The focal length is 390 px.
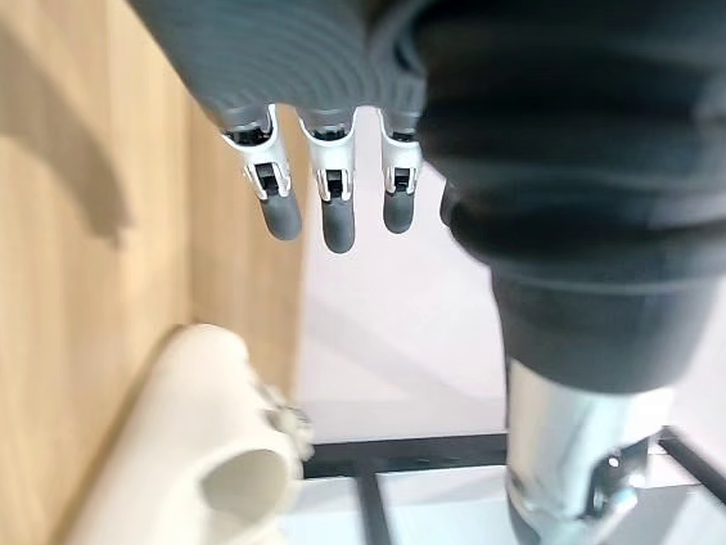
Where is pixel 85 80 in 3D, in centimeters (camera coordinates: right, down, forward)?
(-7.1, -4.9, 10.2)

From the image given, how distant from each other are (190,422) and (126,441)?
0.020 meters

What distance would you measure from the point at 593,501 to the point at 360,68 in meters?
0.091

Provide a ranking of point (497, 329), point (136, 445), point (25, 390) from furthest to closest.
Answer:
1. point (497, 329)
2. point (136, 445)
3. point (25, 390)

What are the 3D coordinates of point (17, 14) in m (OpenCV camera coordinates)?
(-0.065, -0.048, 0.075)

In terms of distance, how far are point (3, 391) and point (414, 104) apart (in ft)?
0.329

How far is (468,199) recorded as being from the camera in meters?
0.062

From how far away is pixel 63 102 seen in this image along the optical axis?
0.307 feet

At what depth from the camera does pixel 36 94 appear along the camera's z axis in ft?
0.275

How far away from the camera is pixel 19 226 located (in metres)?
0.083

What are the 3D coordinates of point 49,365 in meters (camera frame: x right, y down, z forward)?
(-0.075, 0.022, 0.093)

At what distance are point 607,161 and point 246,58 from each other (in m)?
0.058

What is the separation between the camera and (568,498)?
73mm

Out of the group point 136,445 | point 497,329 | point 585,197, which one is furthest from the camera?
point 497,329

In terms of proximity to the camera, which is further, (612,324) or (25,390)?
(25,390)

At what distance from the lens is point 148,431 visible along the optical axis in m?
0.130

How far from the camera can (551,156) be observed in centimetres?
5.1

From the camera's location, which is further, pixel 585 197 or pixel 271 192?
pixel 271 192

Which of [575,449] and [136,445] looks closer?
[575,449]

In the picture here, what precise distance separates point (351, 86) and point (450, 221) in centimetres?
3.1

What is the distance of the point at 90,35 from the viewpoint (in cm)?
10.3

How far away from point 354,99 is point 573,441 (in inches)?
2.93

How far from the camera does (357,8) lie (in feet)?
0.188
